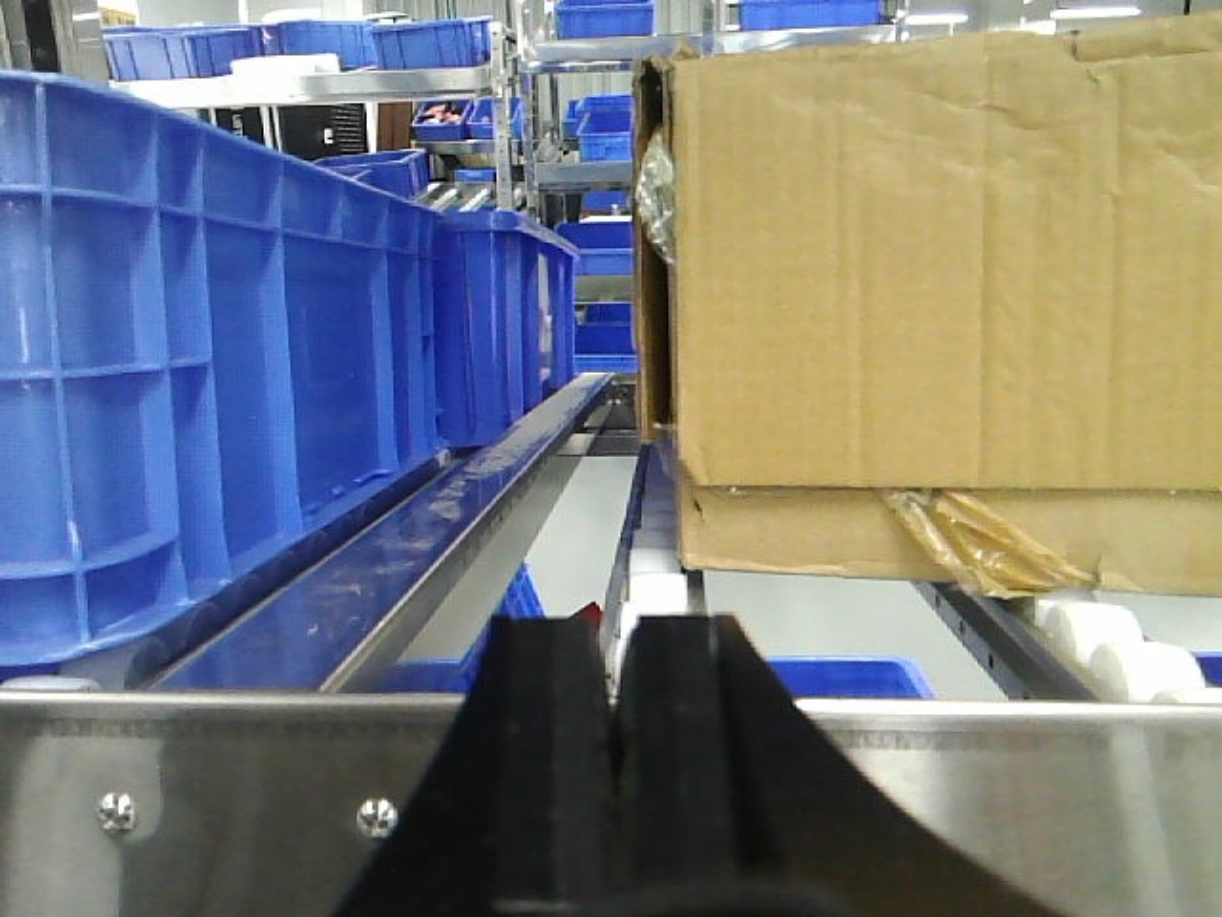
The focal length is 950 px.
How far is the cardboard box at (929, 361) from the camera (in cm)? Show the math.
Actual size: about 18.5 cm
Endpoints: (929, 42), (929, 577)
Size in pixels = 577 - 42 = 535 px
Depth = focal length * actual size / size in pixels = 950 * 18.5 / 535 = 32.9 cm
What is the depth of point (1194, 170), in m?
0.304
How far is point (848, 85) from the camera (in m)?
0.323
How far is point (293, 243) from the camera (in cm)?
38.9
